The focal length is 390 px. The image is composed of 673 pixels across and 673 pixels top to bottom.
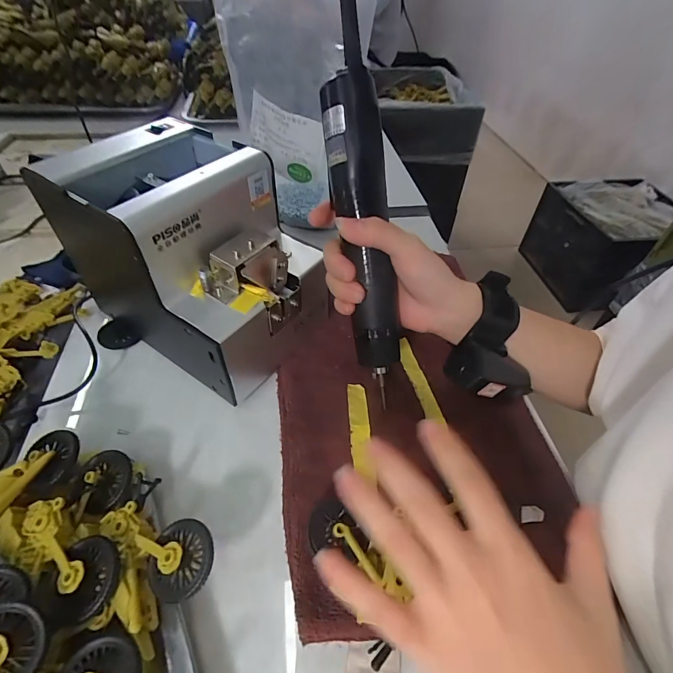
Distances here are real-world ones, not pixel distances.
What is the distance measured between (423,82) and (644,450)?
1448mm

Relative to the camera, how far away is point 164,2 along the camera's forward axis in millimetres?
804

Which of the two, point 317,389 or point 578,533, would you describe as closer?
point 578,533

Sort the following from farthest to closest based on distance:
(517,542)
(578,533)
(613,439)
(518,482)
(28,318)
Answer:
(28,318) > (518,482) > (613,439) > (578,533) > (517,542)

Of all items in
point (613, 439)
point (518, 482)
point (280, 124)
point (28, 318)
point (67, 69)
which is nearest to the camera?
point (613, 439)

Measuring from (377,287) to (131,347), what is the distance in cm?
23.3

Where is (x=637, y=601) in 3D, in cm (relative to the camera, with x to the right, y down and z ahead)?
(16.7, 14.7, 21.5)

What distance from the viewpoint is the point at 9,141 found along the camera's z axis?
2.089 feet

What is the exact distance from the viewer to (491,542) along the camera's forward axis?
0.178 meters

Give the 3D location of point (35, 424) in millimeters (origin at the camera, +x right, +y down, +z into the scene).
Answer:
(-231, 67, 298)

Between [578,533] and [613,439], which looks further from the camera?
[613,439]

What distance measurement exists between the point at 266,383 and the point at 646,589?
27.6 centimetres

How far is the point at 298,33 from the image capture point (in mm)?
379

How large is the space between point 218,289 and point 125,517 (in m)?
0.155

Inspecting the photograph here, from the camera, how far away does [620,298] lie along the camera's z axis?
1.315m

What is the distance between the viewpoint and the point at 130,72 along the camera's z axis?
656mm

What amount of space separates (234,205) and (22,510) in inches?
9.22

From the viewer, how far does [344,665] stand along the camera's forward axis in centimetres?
21.2

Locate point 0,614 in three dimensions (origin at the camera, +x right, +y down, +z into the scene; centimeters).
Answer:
(-15.2, 12.6, 17.6)

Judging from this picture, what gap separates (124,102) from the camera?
2.290 ft

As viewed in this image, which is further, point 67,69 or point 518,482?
point 67,69

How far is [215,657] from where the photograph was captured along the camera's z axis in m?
0.215

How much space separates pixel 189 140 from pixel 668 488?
0.407 meters
